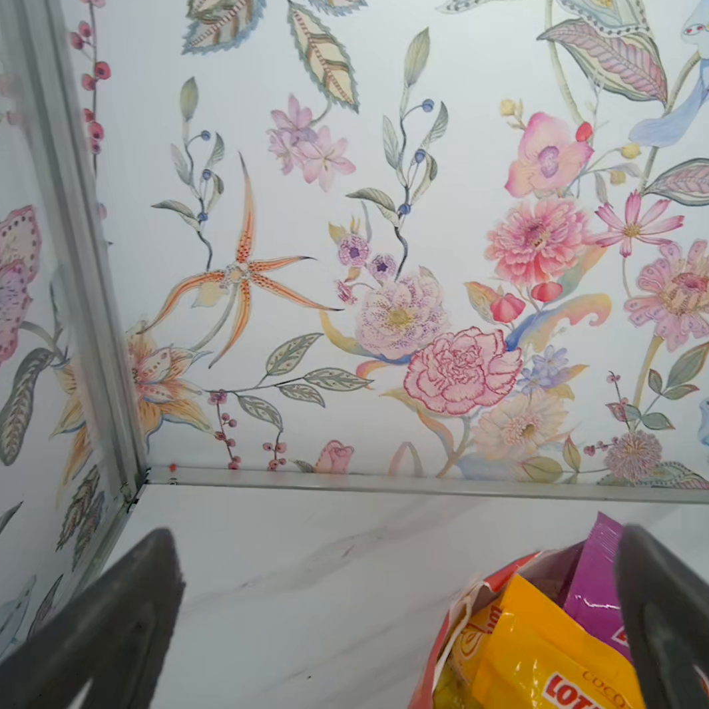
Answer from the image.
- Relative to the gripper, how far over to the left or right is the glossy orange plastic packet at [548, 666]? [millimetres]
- To line the gripper up with the glossy orange plastic packet at [548, 666], it needs to move 71 millimetres to the right.
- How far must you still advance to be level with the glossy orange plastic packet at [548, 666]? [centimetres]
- Moving straight along its axis, the tool tip reaches the level of the glossy orange plastic packet at [548, 666] after 5.4 centimetres.
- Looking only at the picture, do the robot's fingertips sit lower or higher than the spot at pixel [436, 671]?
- The robot's fingertips are higher in the picture.
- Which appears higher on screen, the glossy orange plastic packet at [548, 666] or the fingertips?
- In the 2D image, the fingertips appear higher than the glossy orange plastic packet at [548, 666].
